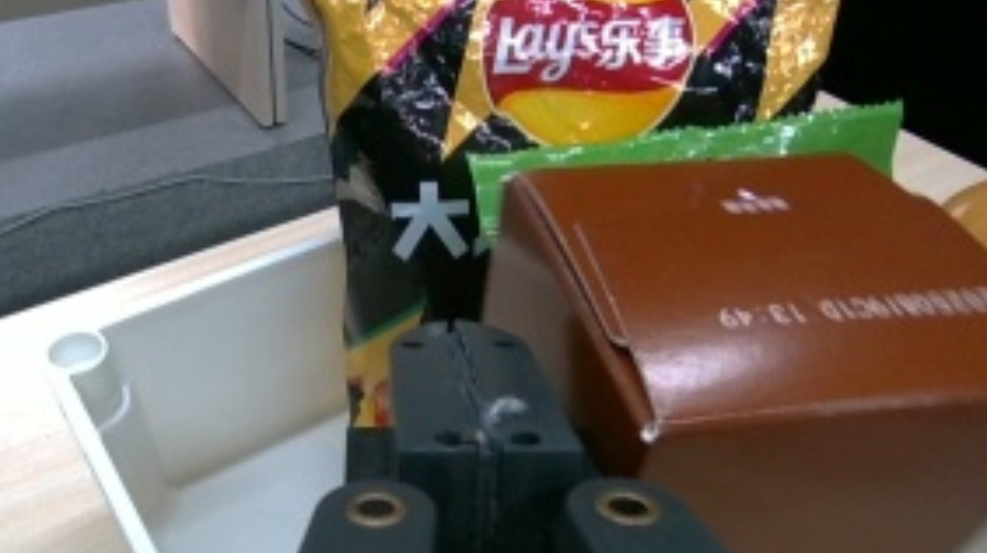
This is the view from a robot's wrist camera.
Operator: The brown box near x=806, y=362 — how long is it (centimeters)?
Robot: 6.8 centimeters
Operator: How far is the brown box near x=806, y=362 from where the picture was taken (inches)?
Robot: 3.4 inches
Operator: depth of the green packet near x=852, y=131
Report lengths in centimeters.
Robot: 20.1 centimeters
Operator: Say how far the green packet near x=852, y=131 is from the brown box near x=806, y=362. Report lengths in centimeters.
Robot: 15.0 centimeters
